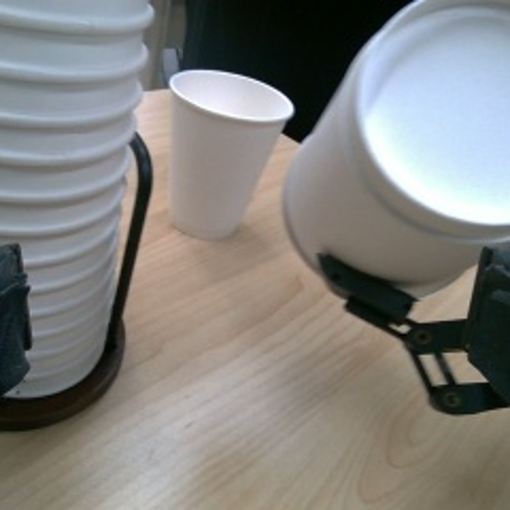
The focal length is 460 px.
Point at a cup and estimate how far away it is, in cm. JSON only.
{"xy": [228, 164], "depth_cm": 32.2}
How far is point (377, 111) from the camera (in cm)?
13.2
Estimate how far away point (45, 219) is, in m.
0.161
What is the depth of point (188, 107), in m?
0.302
